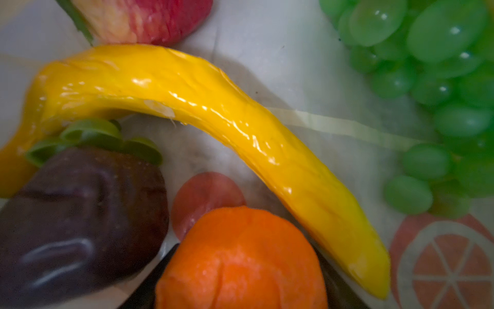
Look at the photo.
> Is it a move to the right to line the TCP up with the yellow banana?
no
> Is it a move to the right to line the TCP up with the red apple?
no
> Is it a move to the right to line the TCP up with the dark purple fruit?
no
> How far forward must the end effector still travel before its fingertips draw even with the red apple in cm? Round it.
about 3 centimeters
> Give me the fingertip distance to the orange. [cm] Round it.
about 4 centimeters
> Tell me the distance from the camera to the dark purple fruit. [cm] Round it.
about 5 centimeters
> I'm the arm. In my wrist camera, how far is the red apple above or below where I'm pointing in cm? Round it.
10 centimeters up
